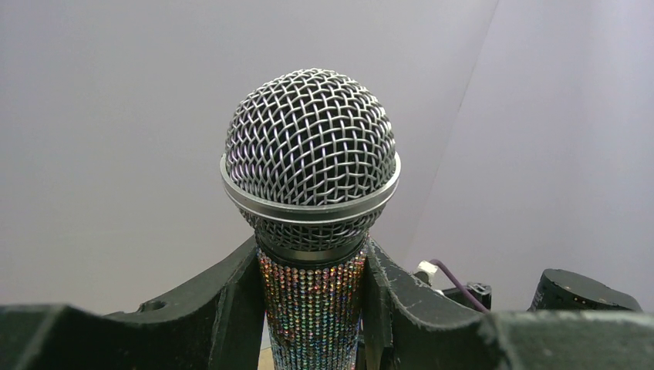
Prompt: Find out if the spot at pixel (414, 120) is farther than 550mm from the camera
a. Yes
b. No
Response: a.

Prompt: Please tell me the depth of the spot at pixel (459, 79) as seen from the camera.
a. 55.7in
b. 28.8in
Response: b.

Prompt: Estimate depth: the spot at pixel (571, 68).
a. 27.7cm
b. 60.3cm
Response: b.

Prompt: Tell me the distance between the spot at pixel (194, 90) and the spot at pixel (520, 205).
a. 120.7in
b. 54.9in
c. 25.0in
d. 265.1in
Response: c.

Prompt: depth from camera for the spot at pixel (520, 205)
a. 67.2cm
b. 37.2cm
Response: a.

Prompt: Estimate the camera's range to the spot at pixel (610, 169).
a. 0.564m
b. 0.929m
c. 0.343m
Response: a.

